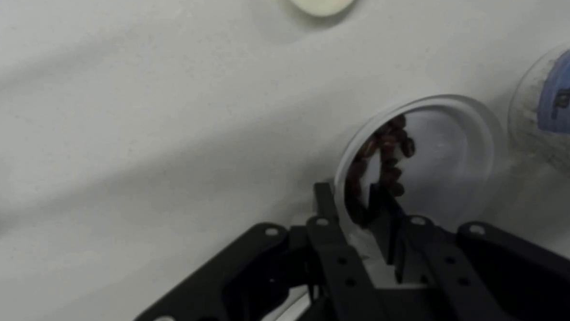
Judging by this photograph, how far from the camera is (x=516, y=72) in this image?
0.174 meters

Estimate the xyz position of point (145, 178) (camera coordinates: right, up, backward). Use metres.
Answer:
(-0.060, -0.008, -0.153)

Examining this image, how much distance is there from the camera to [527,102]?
173 millimetres

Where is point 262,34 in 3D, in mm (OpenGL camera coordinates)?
(-9, 49, -137)

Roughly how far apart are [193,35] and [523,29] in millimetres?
149

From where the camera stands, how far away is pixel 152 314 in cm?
8.4

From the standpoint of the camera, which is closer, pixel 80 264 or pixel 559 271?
pixel 559 271

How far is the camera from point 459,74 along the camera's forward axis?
16.7 cm

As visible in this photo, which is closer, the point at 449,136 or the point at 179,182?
the point at 179,182

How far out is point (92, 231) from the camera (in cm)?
15.9

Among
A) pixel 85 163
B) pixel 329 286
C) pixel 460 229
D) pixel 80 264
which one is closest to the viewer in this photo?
pixel 329 286

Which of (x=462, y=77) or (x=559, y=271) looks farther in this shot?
(x=462, y=77)

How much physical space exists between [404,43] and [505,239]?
0.289 ft

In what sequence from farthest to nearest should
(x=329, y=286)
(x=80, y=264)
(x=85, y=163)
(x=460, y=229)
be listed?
(x=80, y=264) → (x=85, y=163) → (x=460, y=229) → (x=329, y=286)

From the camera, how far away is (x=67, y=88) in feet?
0.426

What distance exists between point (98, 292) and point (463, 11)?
0.215m

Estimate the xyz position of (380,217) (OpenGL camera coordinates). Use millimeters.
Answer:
(41, -24, -151)

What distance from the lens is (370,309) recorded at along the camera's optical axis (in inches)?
3.01

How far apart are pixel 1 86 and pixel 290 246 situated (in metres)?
0.115

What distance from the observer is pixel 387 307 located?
0.086 m

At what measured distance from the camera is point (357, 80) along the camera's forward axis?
0.155 meters

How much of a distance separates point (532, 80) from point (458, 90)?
0.038 metres

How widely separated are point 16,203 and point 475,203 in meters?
0.229
